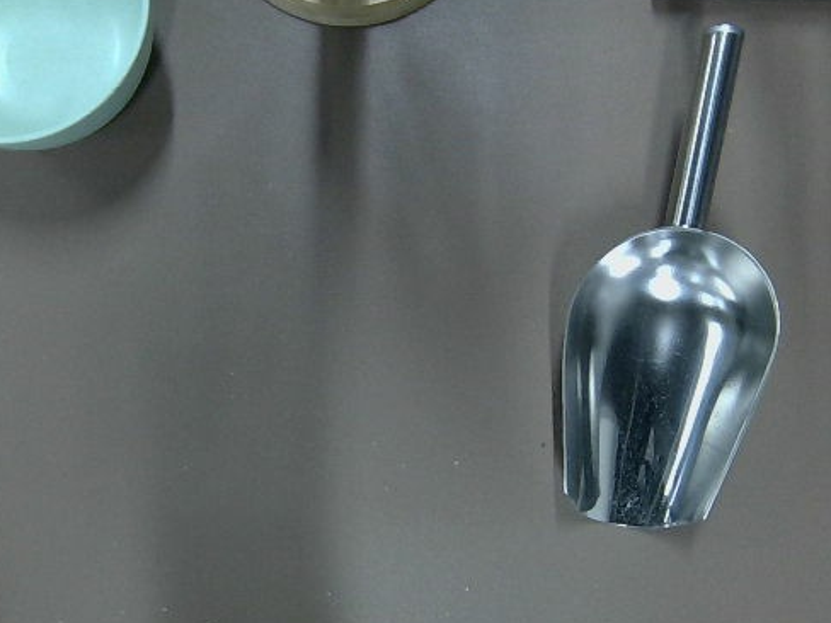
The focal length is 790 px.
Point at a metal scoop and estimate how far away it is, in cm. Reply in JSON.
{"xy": [670, 342], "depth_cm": 37.2}
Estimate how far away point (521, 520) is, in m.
0.399
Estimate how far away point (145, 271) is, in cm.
41.4
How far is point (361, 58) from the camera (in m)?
0.417
